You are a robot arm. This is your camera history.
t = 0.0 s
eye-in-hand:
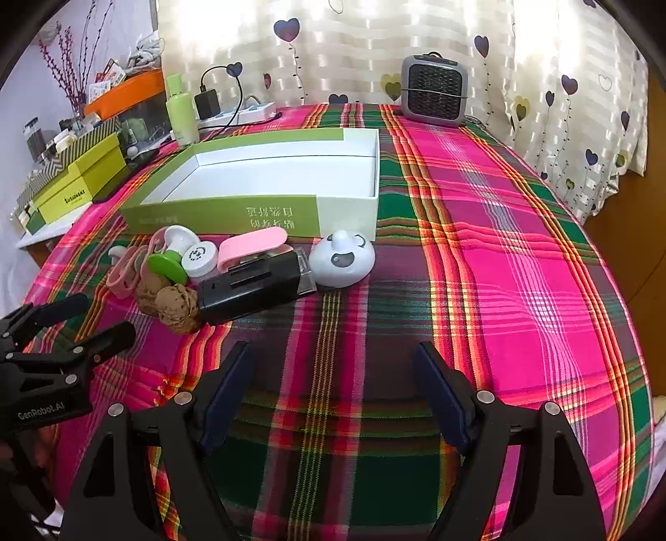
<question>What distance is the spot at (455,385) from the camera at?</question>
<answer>about 7.7 cm</answer>
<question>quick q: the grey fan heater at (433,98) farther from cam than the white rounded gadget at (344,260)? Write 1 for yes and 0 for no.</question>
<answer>1</answer>
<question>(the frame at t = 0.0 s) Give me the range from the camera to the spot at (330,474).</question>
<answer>about 8.5 cm</answer>
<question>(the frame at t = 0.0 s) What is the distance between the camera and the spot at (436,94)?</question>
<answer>about 32.5 cm</answer>
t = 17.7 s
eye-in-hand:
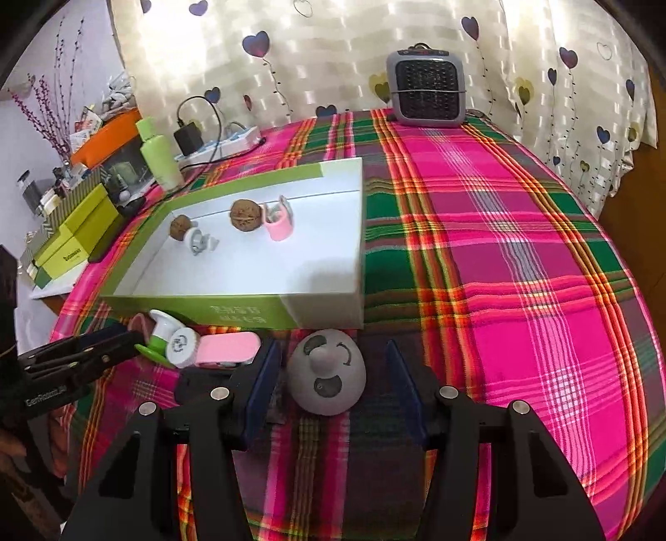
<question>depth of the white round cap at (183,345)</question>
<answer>about 13.7 cm</answer>
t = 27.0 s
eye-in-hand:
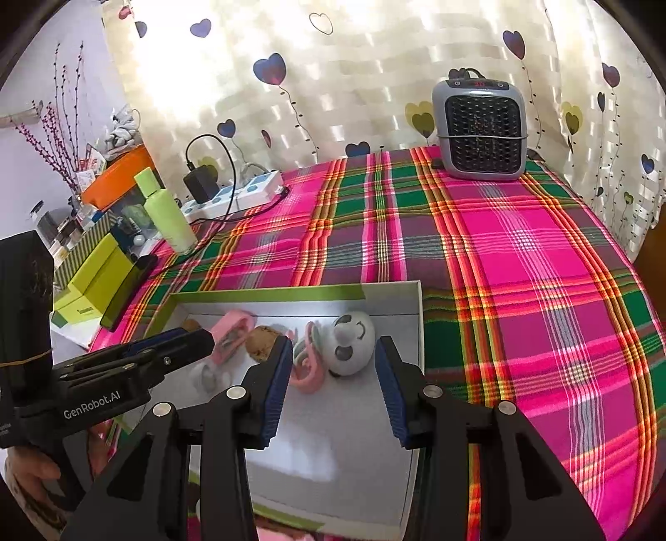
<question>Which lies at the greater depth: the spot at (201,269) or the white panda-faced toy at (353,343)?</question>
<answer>the spot at (201,269)</answer>
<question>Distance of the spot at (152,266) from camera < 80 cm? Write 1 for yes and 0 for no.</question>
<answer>1</answer>
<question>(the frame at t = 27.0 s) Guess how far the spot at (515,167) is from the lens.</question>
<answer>about 23.1 cm</answer>
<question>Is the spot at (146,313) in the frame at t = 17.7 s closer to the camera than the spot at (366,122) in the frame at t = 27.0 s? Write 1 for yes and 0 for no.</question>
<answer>1</answer>
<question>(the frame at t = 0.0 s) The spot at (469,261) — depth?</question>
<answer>about 15.6 cm</answer>
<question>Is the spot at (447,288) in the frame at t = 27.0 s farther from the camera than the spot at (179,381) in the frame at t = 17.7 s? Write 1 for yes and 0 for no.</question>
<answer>1</answer>
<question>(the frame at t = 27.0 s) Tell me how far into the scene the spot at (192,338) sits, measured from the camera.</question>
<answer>about 14.0 cm</answer>
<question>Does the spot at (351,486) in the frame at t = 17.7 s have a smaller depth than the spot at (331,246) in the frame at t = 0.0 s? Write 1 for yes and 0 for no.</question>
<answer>1</answer>
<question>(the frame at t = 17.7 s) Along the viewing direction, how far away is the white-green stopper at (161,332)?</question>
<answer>about 14.4 cm</answer>
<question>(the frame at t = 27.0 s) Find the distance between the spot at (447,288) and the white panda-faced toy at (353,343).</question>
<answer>about 8.8 cm</answer>
